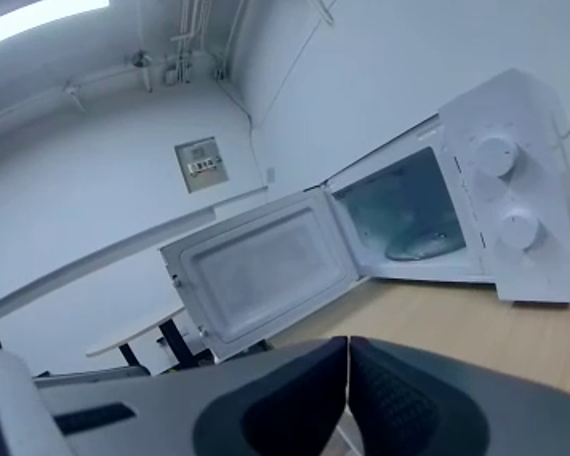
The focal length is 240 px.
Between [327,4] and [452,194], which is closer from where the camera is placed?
[452,194]

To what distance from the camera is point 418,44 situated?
0.832 meters

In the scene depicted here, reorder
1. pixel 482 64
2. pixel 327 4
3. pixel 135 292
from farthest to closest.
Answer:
pixel 135 292 → pixel 327 4 → pixel 482 64

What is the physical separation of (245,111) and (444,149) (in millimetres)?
3137

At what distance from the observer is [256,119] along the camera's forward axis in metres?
2.741

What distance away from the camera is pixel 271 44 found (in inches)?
77.06

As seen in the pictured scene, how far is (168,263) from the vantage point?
1.488 ft

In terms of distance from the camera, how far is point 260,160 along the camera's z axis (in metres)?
2.943

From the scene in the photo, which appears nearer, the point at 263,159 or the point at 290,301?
the point at 290,301

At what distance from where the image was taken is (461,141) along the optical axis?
0.197m

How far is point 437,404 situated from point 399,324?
0.315 metres

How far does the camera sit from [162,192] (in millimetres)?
2585

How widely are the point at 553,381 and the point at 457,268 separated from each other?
21.2 cm

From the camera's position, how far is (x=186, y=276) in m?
0.459

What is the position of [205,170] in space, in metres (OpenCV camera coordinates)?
(-0.918, -0.646, 2.780)

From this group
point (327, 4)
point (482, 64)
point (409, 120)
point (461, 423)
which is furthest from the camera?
point (327, 4)

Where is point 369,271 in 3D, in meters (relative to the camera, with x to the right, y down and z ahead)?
(0.182, 0.097, 0.505)

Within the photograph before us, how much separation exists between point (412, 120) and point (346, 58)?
0.622 meters

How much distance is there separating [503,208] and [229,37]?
313.2 cm

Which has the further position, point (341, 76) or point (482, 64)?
point (341, 76)

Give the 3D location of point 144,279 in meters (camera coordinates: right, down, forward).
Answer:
(-1.456, 0.518, 2.442)

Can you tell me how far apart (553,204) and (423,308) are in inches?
9.57

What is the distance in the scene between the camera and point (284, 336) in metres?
0.476
